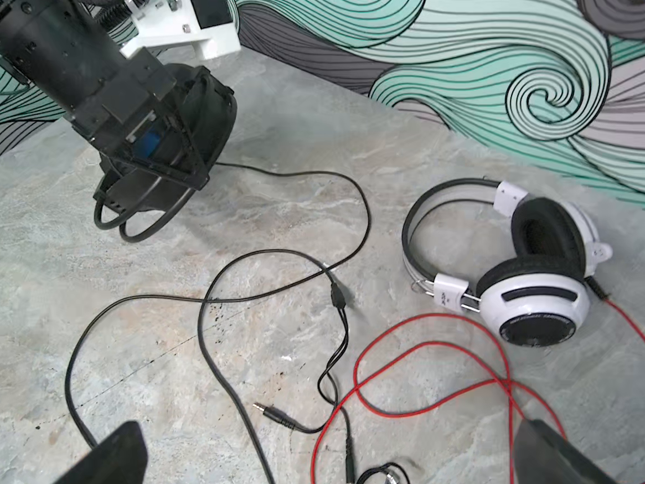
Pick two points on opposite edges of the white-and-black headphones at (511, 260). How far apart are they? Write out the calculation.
Real size ≈ 21.8 cm
Edge pixels: (407, 217), (586, 292)
Size in the image = √((586 − 407)² + (292 − 217)²) = 194 px
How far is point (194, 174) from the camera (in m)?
0.31
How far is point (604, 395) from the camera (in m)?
0.38
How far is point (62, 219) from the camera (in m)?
0.53
